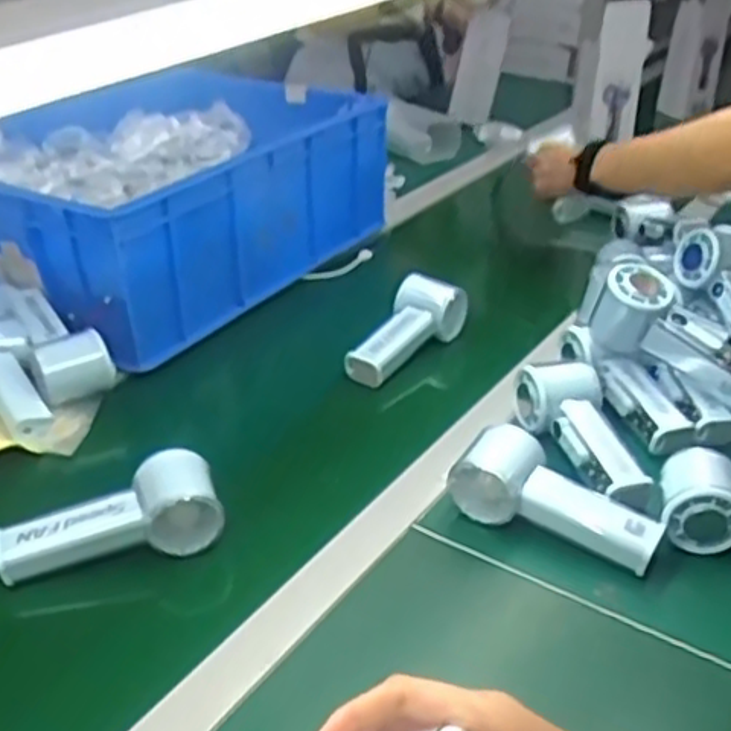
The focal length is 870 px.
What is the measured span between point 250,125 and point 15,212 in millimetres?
472

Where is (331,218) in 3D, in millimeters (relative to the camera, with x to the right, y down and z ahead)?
(-41, -175, 1058)

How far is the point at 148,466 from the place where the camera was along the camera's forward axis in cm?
64.5

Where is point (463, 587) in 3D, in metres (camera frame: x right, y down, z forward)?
(0.072, 0.162, 0.627)

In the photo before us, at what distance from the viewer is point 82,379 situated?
0.782m

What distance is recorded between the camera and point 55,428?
2.499ft

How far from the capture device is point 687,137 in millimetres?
856

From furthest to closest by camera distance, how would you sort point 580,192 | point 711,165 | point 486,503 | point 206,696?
point 580,192 → point 711,165 → point 486,503 → point 206,696

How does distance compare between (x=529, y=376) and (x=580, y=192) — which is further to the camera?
(x=580, y=192)

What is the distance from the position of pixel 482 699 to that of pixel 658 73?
1.448 metres

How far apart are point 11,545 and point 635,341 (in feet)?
1.730

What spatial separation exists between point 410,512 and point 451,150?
919mm

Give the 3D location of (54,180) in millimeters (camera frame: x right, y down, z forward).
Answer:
(-341, -202, 979)

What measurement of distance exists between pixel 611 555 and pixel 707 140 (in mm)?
461

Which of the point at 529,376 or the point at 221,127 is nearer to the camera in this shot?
the point at 529,376

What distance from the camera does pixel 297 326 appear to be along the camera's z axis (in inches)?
45.16

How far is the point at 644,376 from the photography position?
2.498ft

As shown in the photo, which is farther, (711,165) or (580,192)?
(580,192)

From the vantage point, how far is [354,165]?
1063mm

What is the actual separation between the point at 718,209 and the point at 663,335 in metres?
0.321

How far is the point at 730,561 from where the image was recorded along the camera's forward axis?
610 millimetres

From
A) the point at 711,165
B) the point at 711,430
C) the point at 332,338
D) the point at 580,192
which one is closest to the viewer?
the point at 711,430

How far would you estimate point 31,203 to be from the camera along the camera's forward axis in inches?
32.00
